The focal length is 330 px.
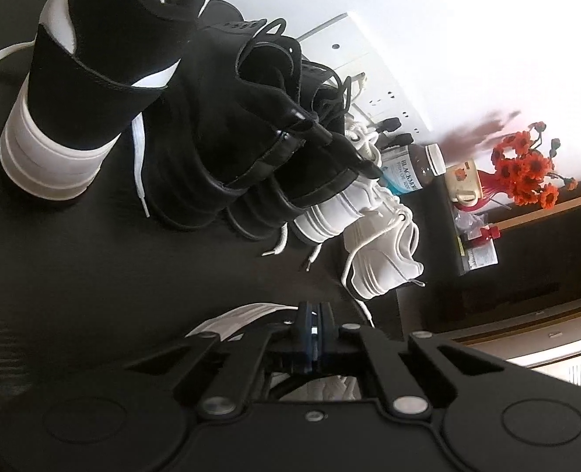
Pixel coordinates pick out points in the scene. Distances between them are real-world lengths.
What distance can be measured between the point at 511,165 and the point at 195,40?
749 mm

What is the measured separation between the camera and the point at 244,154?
22.1cm

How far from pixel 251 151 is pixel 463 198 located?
63.7 centimetres

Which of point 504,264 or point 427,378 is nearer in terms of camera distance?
point 427,378

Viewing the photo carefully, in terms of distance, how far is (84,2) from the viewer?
84 mm

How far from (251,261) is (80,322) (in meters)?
0.194

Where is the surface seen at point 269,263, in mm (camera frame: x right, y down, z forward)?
(-24, 31, 370)

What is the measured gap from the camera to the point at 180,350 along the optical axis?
8.7cm

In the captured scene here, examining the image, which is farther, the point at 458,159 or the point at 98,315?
the point at 458,159

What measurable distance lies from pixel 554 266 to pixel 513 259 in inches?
17.91

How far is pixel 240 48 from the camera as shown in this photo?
21.3 centimetres

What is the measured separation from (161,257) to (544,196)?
2.554ft

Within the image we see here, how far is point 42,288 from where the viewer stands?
6.59 inches

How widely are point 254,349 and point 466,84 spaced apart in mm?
656

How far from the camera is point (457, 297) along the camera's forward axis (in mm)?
3031

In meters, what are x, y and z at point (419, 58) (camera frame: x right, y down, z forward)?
(0.209, -0.295, 0.456)

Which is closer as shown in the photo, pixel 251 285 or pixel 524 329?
pixel 251 285

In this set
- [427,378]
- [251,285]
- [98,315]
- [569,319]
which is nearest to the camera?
[427,378]

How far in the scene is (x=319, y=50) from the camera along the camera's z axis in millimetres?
416

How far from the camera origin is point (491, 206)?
1.490 m

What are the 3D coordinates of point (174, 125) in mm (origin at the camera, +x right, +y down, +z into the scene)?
(-94, -88, 242)

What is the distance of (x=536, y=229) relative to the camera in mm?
2530

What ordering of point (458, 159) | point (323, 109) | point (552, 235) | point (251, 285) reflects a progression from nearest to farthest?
point (323, 109) < point (251, 285) < point (458, 159) < point (552, 235)
